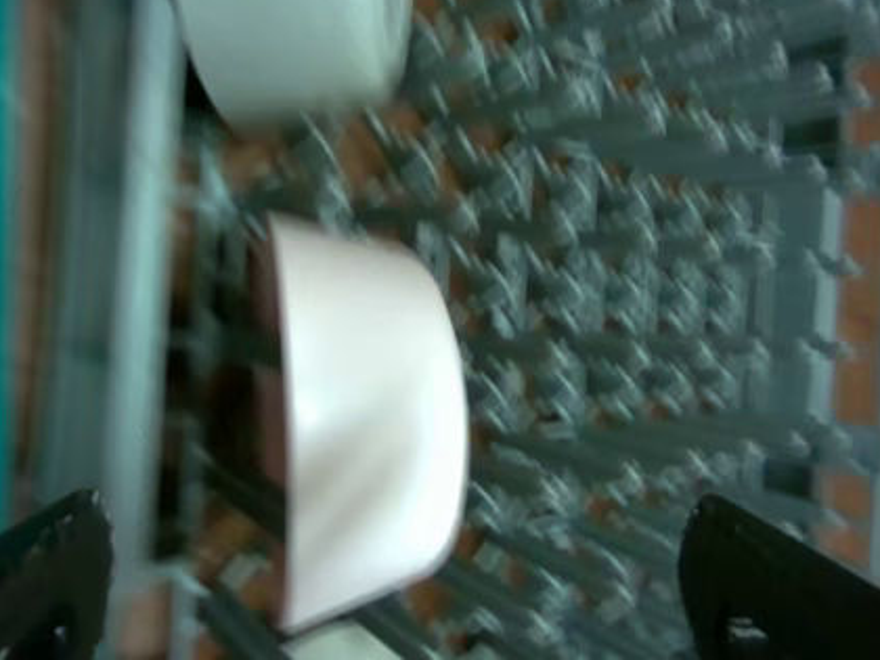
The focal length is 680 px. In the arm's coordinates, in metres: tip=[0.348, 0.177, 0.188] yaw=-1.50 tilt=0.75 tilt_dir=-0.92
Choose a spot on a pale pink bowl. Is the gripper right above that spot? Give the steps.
Pale pink bowl: pixel (357, 420)
Spot straight below the gripper: (167, 407)
Offset right in the picture: about 0.034 m
Offset up in the picture: about -0.001 m
Picture right, in the arm's axes = (cos(yaw), sin(yaw)) = (cos(-1.50), sin(-1.50)) = (0.071, -0.997)
Picture up, in the arm's axes = (-sin(yaw), cos(yaw)) = (0.997, 0.071)
Move = offset right * picture right + offset up * picture up = 0.034 * (0.071, -0.997) + (-0.001) * (0.997, 0.071) = (0.001, -0.034) m
New position = tip + move = (0.348, 0.177) + (0.001, -0.034) = (0.349, 0.143) m
Length of the move = sqrt(0.001^2 + (-0.034)^2) = 0.034 m
Lined up (within 0.02 m)? 0.034 >= 0.02, so no
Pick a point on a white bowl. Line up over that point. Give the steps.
White bowl: pixel (288, 1)
Spot straight below the gripper: (167, 407)
Offset right in the picture: about 0.024 m
Offset up in the picture: about 0.099 m
Picture right, in the arm's axes = (cos(yaw), sin(yaw)) = (cos(-1.50), sin(-1.50)) = (0.071, -0.997)
Picture up, in the arm's axes = (-sin(yaw), cos(yaw)) = (0.997, 0.071)
Move = offset right * picture right + offset up * picture up = 0.024 * (0.071, -0.997) + 0.099 * (0.997, 0.071) = (0.100, -0.017) m
New position = tip + move = (0.348, 0.177) + (0.100, -0.017) = (0.448, 0.160) m
Length of the move = sqrt(0.100^2 + (-0.017)^2) = 0.101 m
Lined up to begin with (within 0.02 m)? 0.101 >= 0.02, so no
